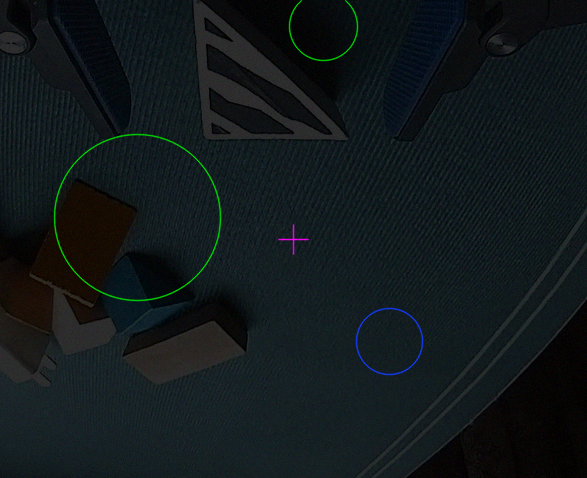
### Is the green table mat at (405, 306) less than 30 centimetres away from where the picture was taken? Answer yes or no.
yes

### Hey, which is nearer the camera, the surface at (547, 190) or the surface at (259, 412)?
the surface at (547, 190)

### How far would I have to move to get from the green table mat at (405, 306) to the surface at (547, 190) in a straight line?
approximately 8.7 centimetres

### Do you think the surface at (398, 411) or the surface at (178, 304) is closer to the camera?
the surface at (178, 304)

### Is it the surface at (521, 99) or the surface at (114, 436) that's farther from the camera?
the surface at (114, 436)

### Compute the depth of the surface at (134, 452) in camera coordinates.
approximately 30.9 centimetres

